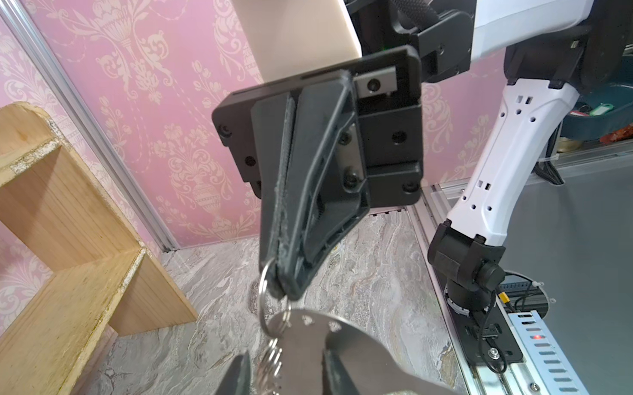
(1) Tell me which of the spot at (91, 247) and the spot at (549, 393) sits nearer to the lens.
Solution: spot at (549, 393)
(2) Checking: how far is the spot at (466, 115) from my camera right now, in cm? Just the number.
Solution: 67.4
(3) Depth of the spot at (295, 61) from the viewer, in cm? Just the number.
Solution: 14.3
(4) distance from camera to the spot at (151, 335), in cm? Just the number.
Solution: 60.9
(5) Distance of the spot at (531, 360) from camera < 100 cm? Yes or no?
Solution: Yes
(6) Give an estimate of the distance between the spot at (305, 223) and the spot at (295, 61). I need it in cm. Just the number.
Solution: 8.3
(7) If you stretched a string from the spot at (549, 393) straight to the spot at (91, 247), how long would it be, in cm? Just the number.
Solution: 72.0
(8) Does the gap between the lens and the spot at (305, 223) exceed 6 cm? Yes or no?
Solution: Yes
